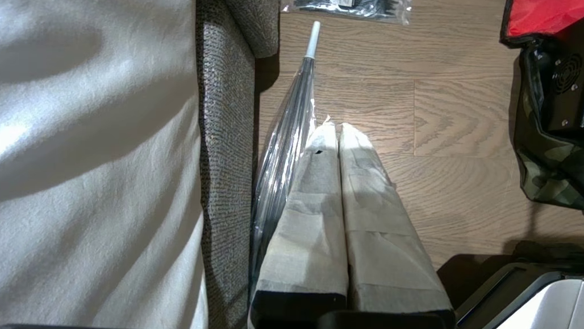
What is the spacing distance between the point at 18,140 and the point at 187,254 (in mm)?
162

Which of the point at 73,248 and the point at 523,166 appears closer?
the point at 73,248

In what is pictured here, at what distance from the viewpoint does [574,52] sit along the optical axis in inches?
20.10

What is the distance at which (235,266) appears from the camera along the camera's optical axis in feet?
1.376

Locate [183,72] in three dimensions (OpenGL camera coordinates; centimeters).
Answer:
(-7.8, 6.6, -26.1)

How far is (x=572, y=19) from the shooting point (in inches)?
23.35

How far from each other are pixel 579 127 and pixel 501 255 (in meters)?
0.246

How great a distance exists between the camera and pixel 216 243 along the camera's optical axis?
0.344m

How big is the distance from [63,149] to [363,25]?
23.10 inches

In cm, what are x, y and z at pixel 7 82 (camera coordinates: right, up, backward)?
(-9.2, 2.6, -11.8)

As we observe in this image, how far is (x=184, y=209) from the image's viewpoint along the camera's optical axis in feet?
0.833

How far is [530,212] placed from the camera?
1.981 feet

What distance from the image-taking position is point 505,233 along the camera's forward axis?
1.984 feet

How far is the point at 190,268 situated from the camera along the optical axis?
0.266m

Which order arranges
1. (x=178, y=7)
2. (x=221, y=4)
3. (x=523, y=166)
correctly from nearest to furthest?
(x=178, y=7) → (x=221, y=4) → (x=523, y=166)

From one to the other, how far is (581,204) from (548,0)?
1.133 ft

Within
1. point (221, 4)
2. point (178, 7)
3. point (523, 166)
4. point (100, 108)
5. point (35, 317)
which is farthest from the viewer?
point (523, 166)

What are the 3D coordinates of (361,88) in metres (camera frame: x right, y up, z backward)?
(0.118, 0.132, -0.633)

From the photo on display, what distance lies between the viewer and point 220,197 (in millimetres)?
348

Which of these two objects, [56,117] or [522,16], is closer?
[56,117]

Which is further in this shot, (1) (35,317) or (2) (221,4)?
(2) (221,4)
